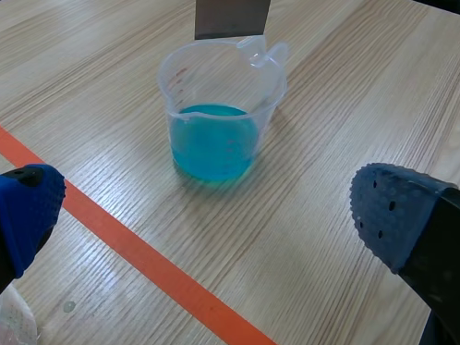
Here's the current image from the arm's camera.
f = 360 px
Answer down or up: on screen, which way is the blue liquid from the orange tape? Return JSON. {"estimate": "up"}
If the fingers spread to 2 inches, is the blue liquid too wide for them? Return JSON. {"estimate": true}
